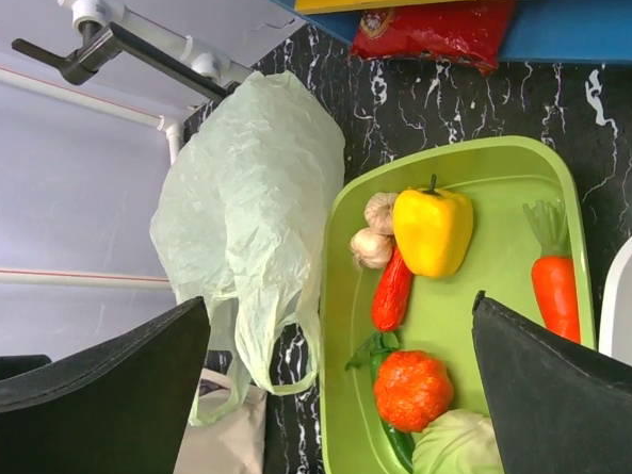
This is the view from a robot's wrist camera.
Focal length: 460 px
<question>Compute the depth of the bag @ [254, 189] in camera coordinates. (in cm) Leave out the unit.</question>
<answer>48.4</answer>
<question>Is it the spot at [275, 132] or the spot at [1, 26] that's farther from the camera?</question>
<answer>spot at [1, 26]</answer>
<question>Is the spot at [111, 179] less than 56 centimetres out from the lens?</question>
<answer>No.</answer>
<question>Identify the one closer to the camera: the spot at [293, 359] or the spot at [244, 150].</question>
<answer>spot at [244, 150]</answer>
<question>Checking: how far is the spot at [175, 246] from my camera right now? (in cm) Leave out the unit.</question>
<answer>64.0</answer>
